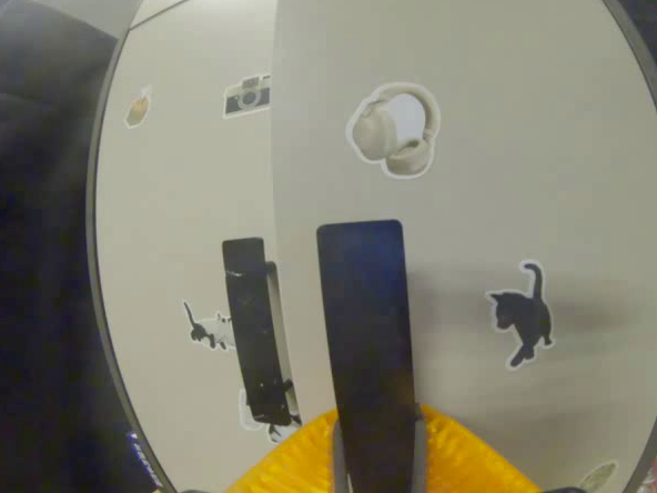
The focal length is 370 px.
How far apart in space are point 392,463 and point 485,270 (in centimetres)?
10.8

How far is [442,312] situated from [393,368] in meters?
0.048

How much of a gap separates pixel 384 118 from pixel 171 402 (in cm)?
34.1

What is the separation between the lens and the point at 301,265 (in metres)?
0.160

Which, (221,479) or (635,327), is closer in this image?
(635,327)

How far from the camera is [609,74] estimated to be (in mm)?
147

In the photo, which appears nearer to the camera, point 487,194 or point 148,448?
point 487,194

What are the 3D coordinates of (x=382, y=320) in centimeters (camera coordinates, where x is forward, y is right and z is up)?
(12.5, 1.9, -3.0)

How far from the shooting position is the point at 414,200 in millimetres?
160

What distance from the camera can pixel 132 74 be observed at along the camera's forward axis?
0.317 metres

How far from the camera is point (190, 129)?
29.6 cm

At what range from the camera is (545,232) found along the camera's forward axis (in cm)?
15.2

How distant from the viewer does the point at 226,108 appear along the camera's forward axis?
0.289 m

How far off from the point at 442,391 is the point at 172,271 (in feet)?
0.822

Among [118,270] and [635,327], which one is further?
[118,270]

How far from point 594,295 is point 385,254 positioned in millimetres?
123

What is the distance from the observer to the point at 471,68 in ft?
0.524

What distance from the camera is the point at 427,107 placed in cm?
16.1

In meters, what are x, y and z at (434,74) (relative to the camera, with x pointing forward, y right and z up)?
(0.162, 0.052, 0.104)

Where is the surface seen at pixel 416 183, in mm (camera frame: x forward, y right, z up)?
(161, 41, 34)

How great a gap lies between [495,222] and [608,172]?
0.269 ft
